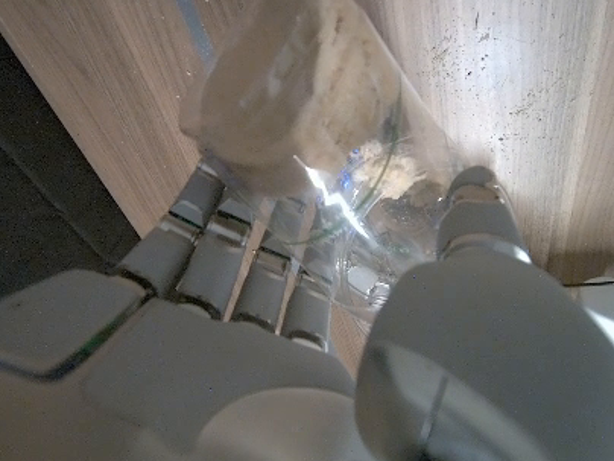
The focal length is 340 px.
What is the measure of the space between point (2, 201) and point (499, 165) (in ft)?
1.913

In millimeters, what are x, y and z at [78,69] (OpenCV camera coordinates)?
(-287, -185, 415)

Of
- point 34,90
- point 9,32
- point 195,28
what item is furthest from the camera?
point 34,90

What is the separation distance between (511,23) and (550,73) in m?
0.059

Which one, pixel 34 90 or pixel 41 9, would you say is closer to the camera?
pixel 41 9

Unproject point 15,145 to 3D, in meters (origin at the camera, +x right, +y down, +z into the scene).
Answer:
(-0.376, -0.101, 0.421)

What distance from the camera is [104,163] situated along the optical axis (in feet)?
1.621

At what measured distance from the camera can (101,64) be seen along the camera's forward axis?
406 millimetres

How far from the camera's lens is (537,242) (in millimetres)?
426

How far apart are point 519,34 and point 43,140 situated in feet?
1.864

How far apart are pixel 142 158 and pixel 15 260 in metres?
0.194

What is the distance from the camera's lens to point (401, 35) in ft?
1.080

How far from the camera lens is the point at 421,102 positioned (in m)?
0.360

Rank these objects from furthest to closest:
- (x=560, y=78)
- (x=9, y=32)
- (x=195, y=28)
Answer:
(x=9, y=32) > (x=195, y=28) > (x=560, y=78)

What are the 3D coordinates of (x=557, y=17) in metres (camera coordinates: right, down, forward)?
(0.209, -0.165, 0.301)

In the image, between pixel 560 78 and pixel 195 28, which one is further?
pixel 195 28

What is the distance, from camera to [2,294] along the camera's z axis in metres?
0.382

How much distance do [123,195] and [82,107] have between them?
0.129 metres

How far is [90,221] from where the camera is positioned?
499mm

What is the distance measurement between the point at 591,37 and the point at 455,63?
0.105m

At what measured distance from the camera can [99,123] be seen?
0.456 metres

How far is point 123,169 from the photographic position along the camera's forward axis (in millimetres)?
493

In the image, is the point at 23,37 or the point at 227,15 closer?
the point at 227,15
